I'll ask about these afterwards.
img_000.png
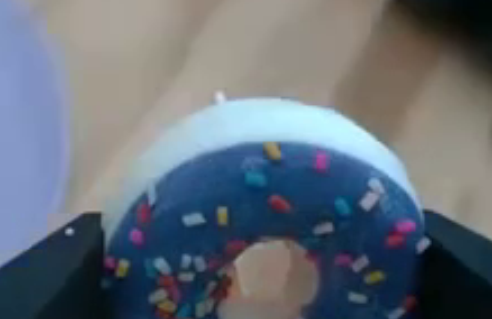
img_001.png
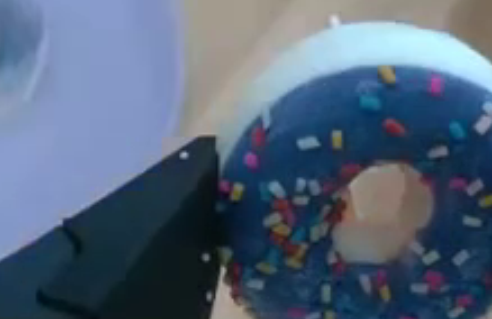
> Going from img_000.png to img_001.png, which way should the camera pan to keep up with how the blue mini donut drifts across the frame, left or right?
Right.
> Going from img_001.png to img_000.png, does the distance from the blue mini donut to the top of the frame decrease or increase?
Increase.
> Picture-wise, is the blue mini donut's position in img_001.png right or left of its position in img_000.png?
Right.
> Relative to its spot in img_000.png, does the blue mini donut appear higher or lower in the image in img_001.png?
Higher.
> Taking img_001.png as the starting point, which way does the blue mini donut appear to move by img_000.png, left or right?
Left.
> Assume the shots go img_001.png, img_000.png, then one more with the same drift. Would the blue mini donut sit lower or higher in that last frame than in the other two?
Lower.
